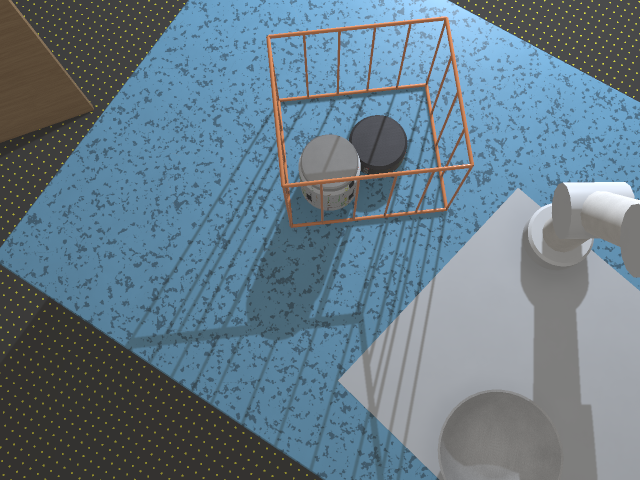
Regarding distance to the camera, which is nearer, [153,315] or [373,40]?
[373,40]

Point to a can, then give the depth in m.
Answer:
[379,144], 0.972 m

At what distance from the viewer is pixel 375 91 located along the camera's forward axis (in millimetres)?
1027

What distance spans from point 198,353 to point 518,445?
45.0cm

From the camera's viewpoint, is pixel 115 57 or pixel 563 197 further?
pixel 115 57

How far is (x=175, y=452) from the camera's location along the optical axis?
1513 mm

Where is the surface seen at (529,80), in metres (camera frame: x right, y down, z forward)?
(0.321, -0.244, 1.032)

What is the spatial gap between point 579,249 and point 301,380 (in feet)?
1.390

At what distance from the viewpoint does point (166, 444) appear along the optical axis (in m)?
1.518

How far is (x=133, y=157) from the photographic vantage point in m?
1.009

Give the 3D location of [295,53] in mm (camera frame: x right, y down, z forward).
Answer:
(-38, -290, 1048)

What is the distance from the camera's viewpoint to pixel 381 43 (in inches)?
41.37

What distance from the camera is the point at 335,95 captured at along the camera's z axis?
40.37 inches

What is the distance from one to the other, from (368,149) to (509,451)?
456mm

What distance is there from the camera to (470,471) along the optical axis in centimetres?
89.0

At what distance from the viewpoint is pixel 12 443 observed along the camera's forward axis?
4.995ft

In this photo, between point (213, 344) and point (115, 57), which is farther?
point (115, 57)

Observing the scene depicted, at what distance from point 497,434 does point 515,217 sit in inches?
12.06
